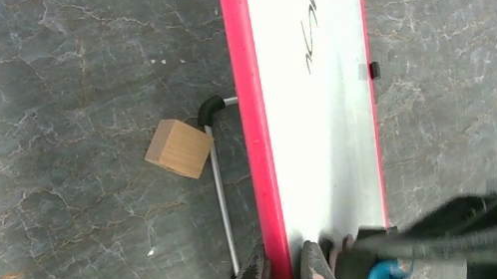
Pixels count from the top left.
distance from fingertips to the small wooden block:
15.3 centimetres
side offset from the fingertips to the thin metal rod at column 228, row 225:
Left 4.7 centimetres
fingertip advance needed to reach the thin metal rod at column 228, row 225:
11.5 centimetres
